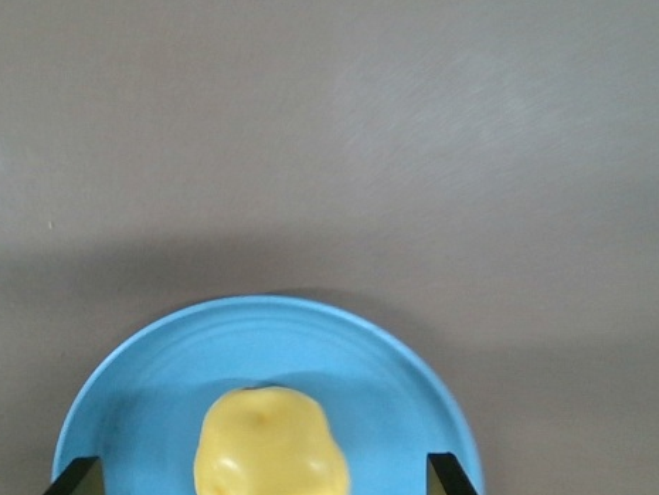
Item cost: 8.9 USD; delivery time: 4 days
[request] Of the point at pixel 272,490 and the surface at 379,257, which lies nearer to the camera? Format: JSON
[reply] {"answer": "point at pixel 272,490"}
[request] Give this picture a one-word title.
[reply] Tabletop
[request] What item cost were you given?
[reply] 8.9 USD
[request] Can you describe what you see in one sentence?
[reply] A shiny, lumpy yellow object sits on a round blue plate on a plain greyish-brown surface, with the dark tips of my gripper showing at the bottom.
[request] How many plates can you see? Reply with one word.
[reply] One
